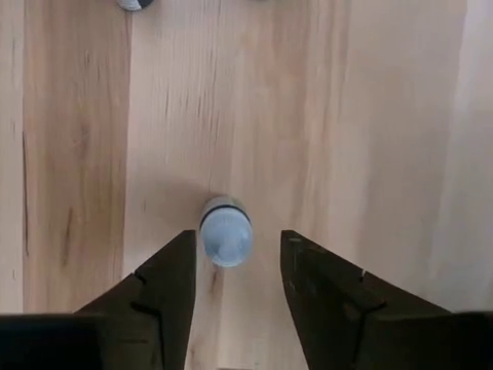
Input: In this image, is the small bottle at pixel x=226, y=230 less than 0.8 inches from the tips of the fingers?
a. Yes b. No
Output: a. Yes
